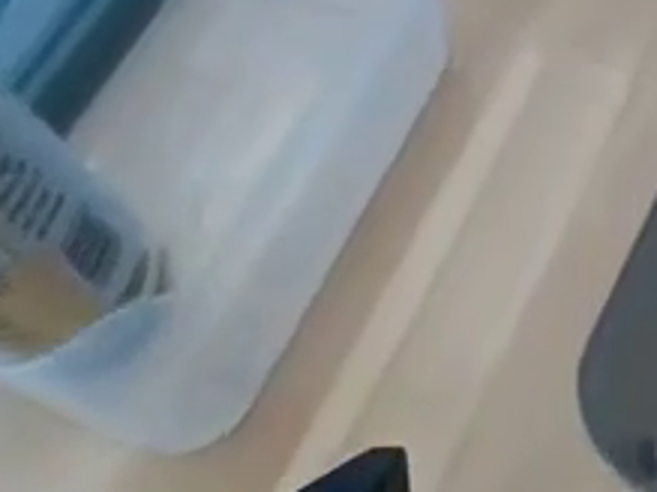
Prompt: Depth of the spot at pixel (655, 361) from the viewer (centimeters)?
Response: 22.5

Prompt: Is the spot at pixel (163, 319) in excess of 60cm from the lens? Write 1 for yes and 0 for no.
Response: 0

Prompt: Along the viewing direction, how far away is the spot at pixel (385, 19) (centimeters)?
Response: 36.9

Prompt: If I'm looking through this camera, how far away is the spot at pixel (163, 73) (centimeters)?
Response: 39.2

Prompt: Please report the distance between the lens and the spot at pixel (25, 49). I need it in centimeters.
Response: 39.1

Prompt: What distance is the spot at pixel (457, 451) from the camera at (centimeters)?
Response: 27.3

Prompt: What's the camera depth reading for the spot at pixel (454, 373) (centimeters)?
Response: 28.6

